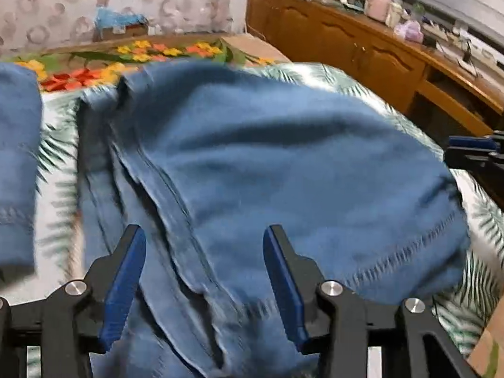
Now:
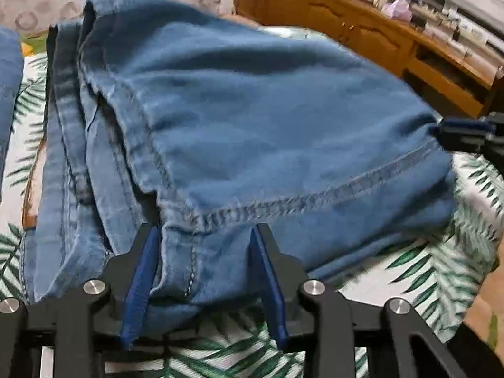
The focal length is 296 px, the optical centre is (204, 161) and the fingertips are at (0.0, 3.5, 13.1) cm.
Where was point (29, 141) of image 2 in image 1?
[58, 204]
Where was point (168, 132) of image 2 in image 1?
[209, 224]
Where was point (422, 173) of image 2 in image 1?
[439, 249]
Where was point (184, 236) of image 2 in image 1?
[234, 330]
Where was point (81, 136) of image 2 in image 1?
[120, 221]
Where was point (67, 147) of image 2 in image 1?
[106, 231]
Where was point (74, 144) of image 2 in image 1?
[113, 229]
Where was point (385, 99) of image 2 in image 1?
[408, 164]
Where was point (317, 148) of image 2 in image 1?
[347, 226]
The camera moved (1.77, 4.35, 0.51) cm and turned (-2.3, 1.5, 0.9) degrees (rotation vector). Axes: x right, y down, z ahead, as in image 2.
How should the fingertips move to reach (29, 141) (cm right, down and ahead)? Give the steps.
Match in image 1: (58, 204)
Lens distortion: too large to triangulate
Depth by eye ≈ 20.3 cm
Right of the camera ≈ -13.8 cm
Down from the camera ≈ -1.6 cm
Offset = (right, down, depth) - fingertips = (-13.8, -1.6, 20.3) - (0.0, 3.5, 13.1) = (-13.8, -5.1, 7.2) cm
If I closed now, would that point be between the fingertips? no
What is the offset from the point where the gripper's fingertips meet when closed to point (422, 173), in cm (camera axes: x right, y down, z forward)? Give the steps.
Match in image 1: (439, 249)
Lens distortion: too large to triangulate
Depth by eye ≈ 15.1 cm
Right of the camera ≈ 13.9 cm
Down from the camera ≈ 0.8 cm
Offset = (right, down, depth) - fingertips = (13.9, 0.8, 15.1) - (0.0, 3.5, 13.1) = (13.9, -2.7, 2.0) cm
If I closed now, would that point be between the fingertips? no
